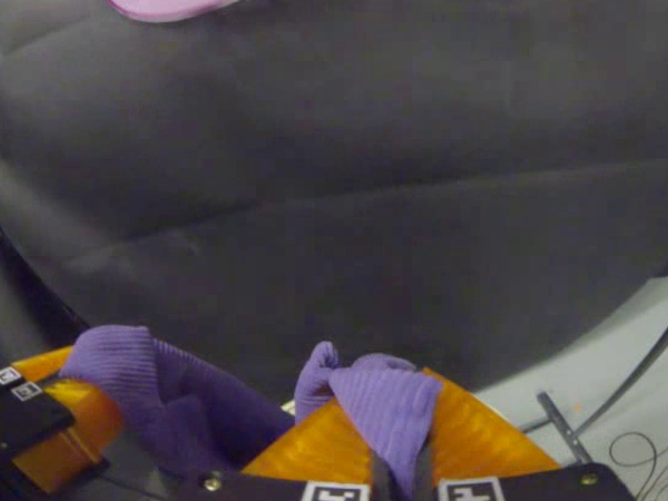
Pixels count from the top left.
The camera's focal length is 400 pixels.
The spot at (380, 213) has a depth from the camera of 49 cm.
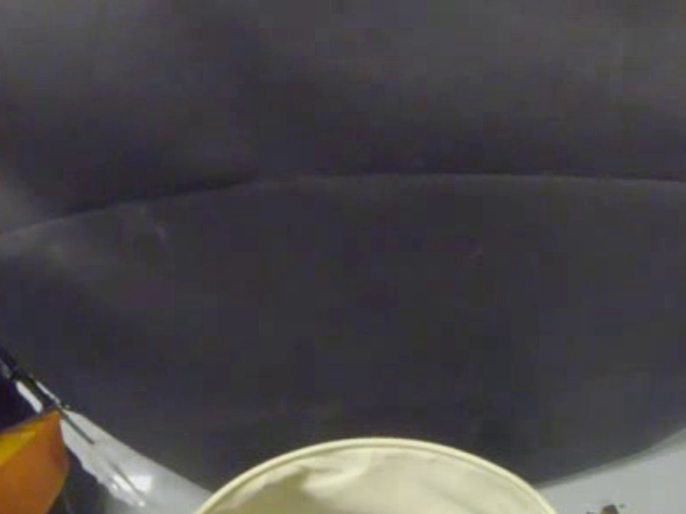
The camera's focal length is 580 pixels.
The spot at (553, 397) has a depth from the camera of 68 cm.
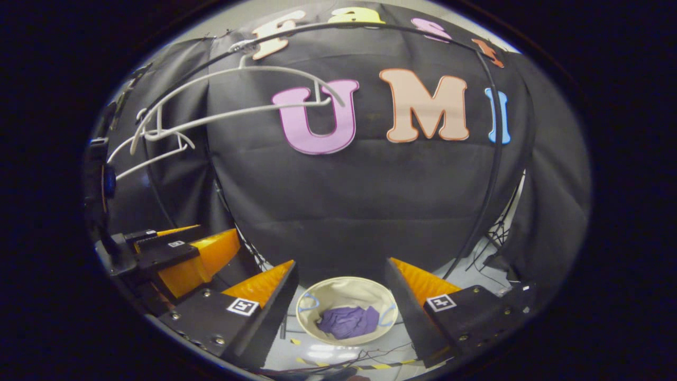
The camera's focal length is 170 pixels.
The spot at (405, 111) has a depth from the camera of 46 cm.
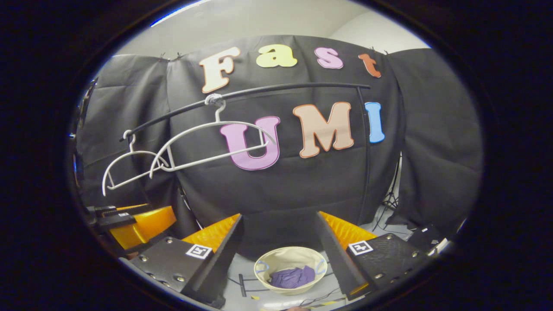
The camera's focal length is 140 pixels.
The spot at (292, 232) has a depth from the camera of 78 cm.
